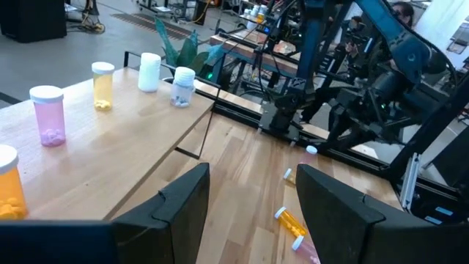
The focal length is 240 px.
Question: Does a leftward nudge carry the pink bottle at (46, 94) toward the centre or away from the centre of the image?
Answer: Away from the centre.

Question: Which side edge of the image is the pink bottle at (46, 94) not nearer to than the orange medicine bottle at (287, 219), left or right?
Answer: Right.

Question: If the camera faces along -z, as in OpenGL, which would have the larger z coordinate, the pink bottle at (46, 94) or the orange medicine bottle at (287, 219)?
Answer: The pink bottle.

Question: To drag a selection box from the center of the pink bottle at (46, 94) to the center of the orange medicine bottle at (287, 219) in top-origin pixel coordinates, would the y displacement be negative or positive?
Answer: Positive.

